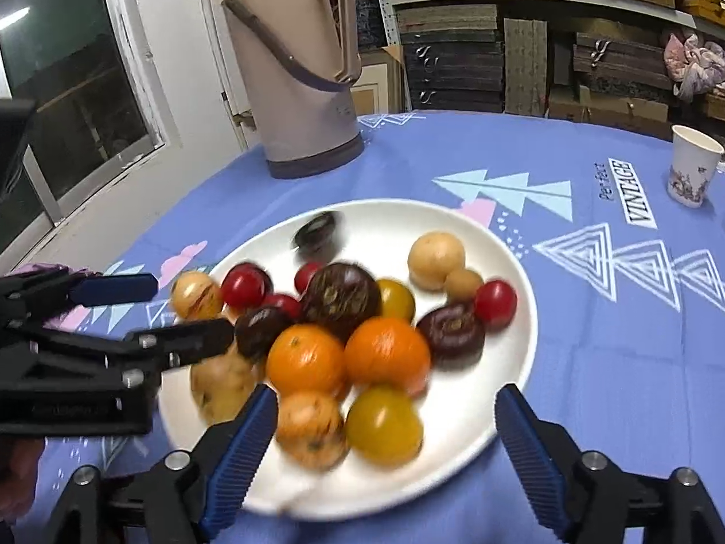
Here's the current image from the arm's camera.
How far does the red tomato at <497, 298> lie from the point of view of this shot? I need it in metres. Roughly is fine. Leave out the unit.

0.20

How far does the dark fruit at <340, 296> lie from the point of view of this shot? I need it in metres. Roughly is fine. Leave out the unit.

0.19

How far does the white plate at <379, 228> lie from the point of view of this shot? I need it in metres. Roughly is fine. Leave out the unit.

0.30

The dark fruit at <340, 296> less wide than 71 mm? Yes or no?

yes

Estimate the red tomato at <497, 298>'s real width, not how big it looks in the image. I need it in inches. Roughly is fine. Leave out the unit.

1

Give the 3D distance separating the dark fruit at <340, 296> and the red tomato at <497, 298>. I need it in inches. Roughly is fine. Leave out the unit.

4

